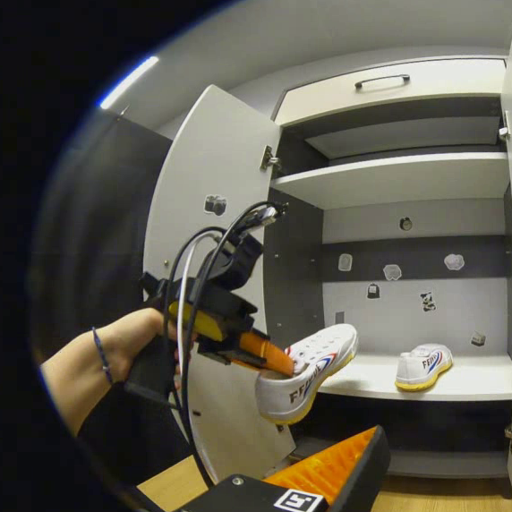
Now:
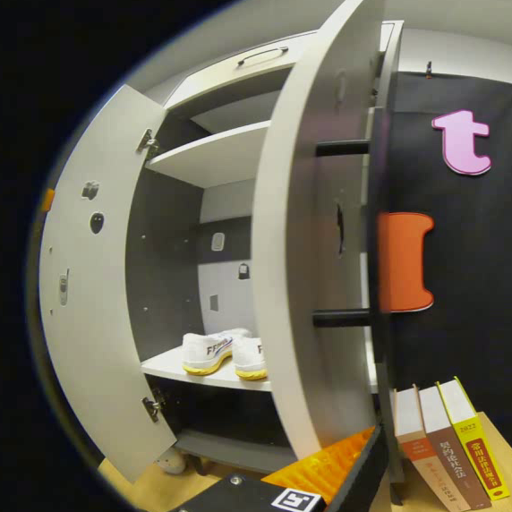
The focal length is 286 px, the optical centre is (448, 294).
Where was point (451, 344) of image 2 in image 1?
out of view
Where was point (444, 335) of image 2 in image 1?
out of view
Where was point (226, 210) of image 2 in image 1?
[350, 233]
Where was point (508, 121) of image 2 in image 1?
out of view
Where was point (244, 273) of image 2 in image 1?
[374, 293]
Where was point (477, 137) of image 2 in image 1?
out of view
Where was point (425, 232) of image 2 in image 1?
out of view
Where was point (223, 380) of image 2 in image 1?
[371, 394]
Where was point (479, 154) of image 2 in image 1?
out of view
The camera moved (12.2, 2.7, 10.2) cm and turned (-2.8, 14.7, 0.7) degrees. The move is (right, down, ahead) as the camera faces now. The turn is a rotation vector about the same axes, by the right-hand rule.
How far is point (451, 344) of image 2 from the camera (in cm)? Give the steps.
In image 1: out of view, so can't triangulate
Depth ≈ 79.5 cm
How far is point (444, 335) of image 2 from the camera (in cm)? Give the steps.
In image 1: out of view, so can't triangulate
Depth ≈ 79.0 cm
